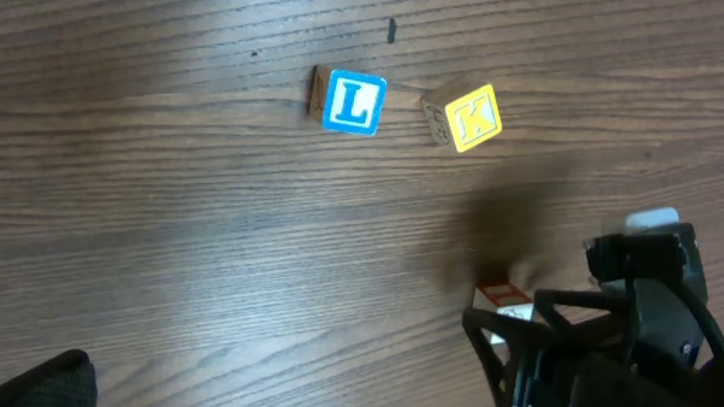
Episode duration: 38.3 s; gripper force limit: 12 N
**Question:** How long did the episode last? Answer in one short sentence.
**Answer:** The episode lasted 38.3 s.

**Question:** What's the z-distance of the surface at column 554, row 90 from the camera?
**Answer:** Approx. 12.2 inches

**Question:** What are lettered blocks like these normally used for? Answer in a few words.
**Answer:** Children's play and learning letters

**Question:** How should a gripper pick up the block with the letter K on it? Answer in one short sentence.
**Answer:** Grip it gently but firmly by two opposite sides and lift it straight up.

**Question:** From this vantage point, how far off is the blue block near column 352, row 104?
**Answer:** Approx. 9.3 inches

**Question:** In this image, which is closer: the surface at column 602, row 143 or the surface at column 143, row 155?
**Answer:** The surface at column 143, row 155

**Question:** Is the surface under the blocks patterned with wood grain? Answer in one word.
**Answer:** Yes

